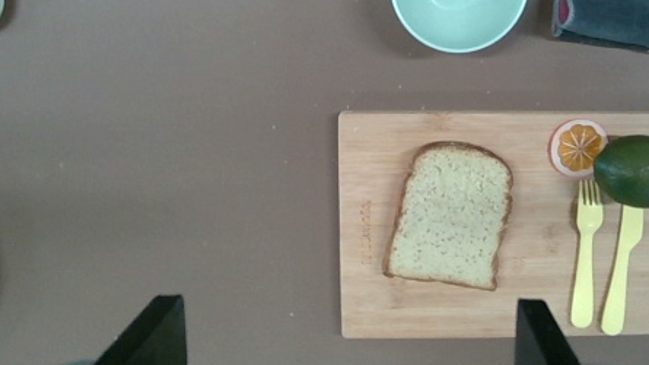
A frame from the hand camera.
[request] Which sideways nudge to the bread at (455, 203) is the risky one with the orange slice at (579, 140) nearby, left or right from the camera's view?
[reply] Right
[request] To reach the bread at (455, 203) starting at the orange slice at (579, 140), which would be the wrong way to move in the image, left or right?
[reply] Right
